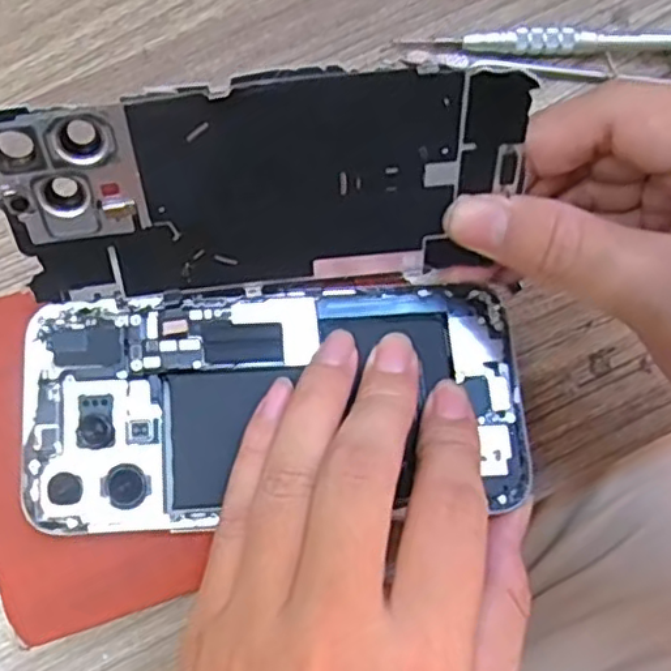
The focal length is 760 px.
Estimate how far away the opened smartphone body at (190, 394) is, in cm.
25.1
